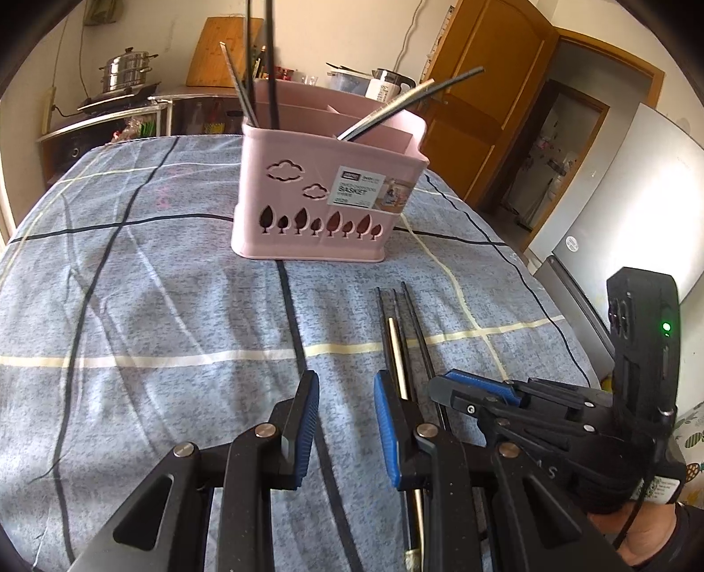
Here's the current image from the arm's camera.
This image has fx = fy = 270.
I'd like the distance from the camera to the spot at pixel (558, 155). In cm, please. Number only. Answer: 261.4
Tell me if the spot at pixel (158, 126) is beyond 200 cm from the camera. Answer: no
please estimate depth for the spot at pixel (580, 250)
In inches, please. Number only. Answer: 27.5
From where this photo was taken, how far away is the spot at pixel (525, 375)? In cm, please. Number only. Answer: 21.7
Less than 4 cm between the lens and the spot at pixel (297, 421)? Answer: no
